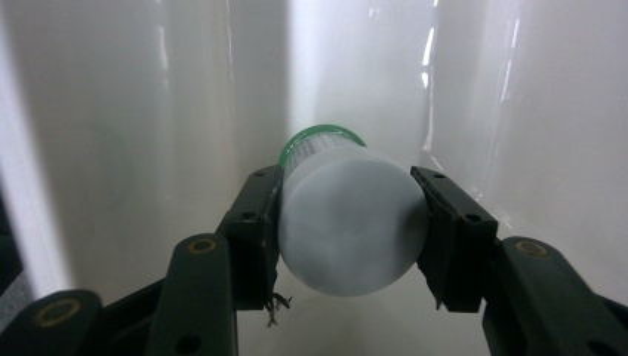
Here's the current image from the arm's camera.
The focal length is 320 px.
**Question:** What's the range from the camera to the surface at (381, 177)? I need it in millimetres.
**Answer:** About 80 mm

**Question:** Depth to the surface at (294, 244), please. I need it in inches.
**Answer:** About 3.2 in

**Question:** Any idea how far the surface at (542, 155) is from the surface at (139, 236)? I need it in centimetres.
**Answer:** About 24.3 cm

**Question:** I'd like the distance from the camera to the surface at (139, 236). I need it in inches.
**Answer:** About 7.7 in

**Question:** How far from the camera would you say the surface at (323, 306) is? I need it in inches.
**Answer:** About 8.7 in

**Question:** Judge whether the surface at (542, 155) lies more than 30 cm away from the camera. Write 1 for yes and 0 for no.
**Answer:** 0

